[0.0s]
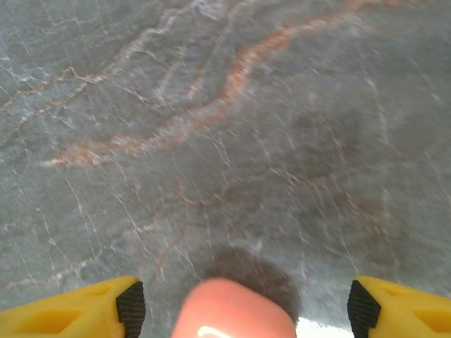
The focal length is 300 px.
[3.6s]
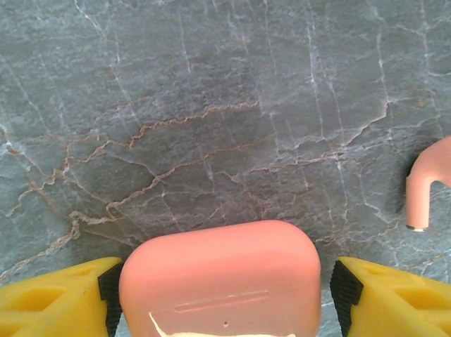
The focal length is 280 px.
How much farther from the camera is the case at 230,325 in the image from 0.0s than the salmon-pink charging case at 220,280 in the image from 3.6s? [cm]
2.6
